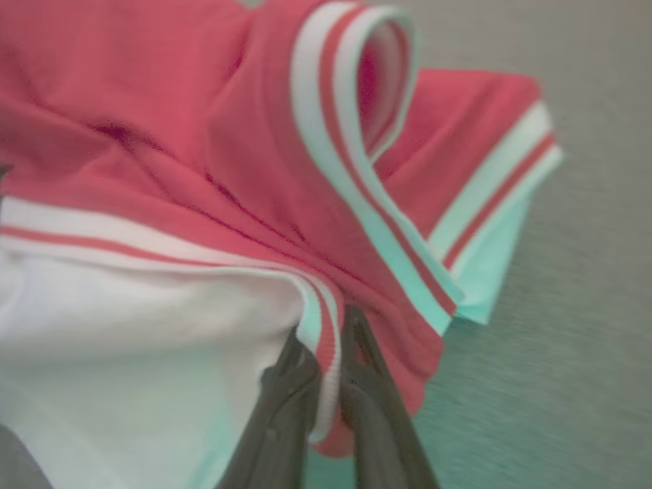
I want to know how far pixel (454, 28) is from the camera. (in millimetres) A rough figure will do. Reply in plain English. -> Around 221 mm.
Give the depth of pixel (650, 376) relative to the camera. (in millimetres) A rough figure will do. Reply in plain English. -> Maybe 133 mm.
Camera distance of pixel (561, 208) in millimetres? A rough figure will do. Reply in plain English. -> Maybe 164 mm.
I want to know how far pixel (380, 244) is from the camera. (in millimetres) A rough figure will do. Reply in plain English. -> Estimated at 109 mm.
